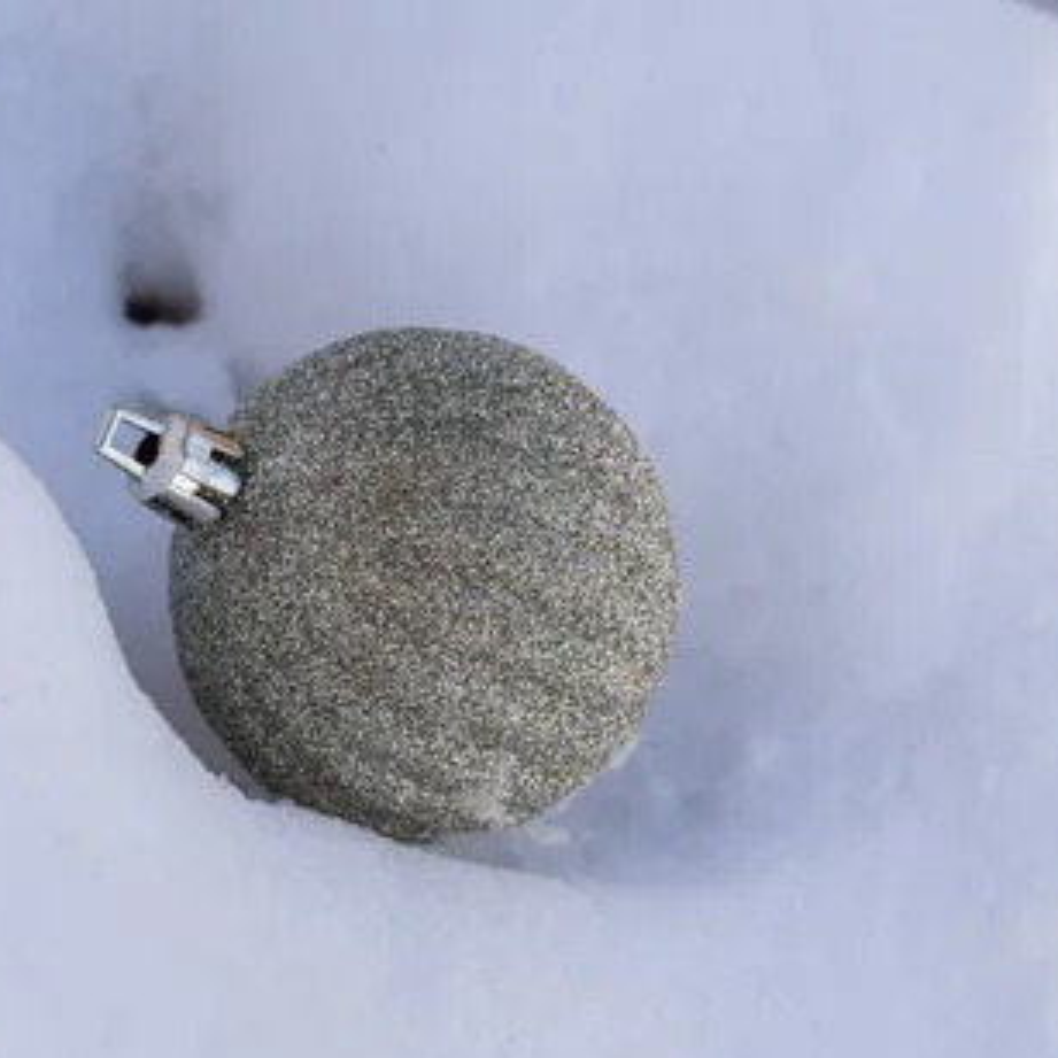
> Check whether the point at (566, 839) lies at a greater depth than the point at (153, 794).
Yes.
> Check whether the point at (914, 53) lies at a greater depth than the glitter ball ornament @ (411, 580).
Yes.
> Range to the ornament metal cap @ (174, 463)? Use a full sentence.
The range from the camera to the ornament metal cap @ (174, 463) is 33.7 cm.
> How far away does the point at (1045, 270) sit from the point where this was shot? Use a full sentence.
The distance between the lens and the point at (1045, 270) is 38.5 cm.
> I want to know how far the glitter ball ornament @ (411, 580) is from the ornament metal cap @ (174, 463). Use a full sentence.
In the real scene, the glitter ball ornament @ (411, 580) and the ornament metal cap @ (174, 463) are separated by 3.1 cm, point to point.
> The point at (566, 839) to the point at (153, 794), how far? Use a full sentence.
The 3D distance between the point at (566, 839) and the point at (153, 794) comes to 7.9 cm.
